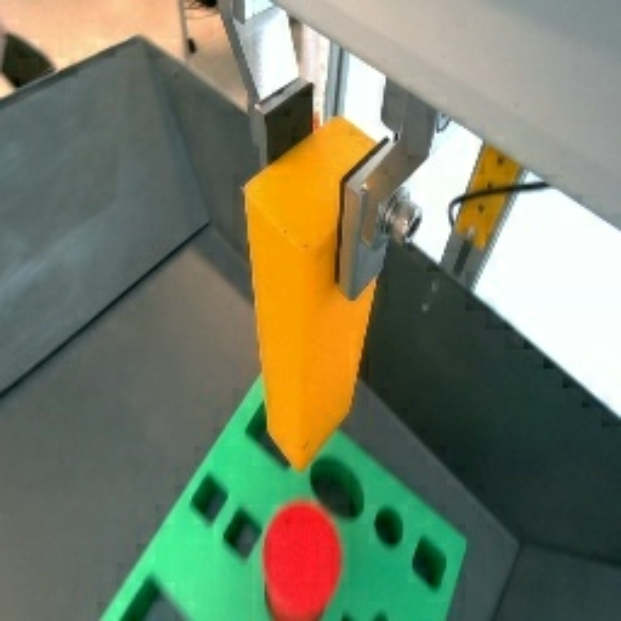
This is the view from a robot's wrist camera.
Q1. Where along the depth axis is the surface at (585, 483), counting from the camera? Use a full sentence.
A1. Relative to the camera, the surface at (585, 483) sits at a depth of 12.7 inches.

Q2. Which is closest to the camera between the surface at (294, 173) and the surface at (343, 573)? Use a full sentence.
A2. From the camera's viewpoint, the closer of the surface at (294, 173) and the surface at (343, 573) is the surface at (294, 173).

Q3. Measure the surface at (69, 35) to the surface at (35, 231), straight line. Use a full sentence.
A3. The 3D distance between the surface at (69, 35) and the surface at (35, 231) comes to 86.1 inches.

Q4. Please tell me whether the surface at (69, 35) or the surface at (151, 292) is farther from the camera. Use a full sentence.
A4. Between the surface at (69, 35) and the surface at (151, 292), the object deeper in the scene is the surface at (69, 35).

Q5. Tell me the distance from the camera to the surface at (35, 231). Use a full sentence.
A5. In this image, the depth of the surface at (35, 231) is roughly 17.6 inches.

